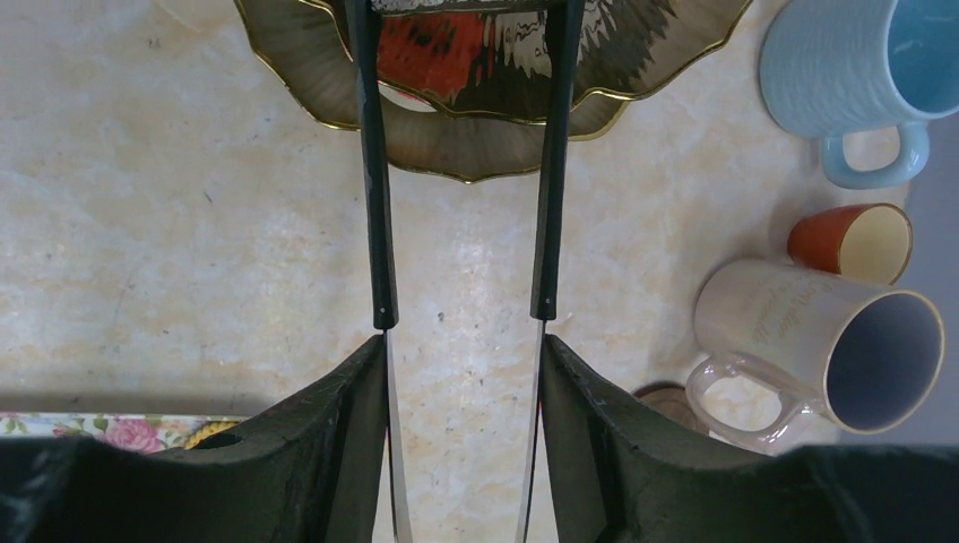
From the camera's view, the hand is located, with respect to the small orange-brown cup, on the left.
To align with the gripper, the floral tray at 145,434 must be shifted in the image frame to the right.
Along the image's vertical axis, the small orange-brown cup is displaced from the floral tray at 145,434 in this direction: up.
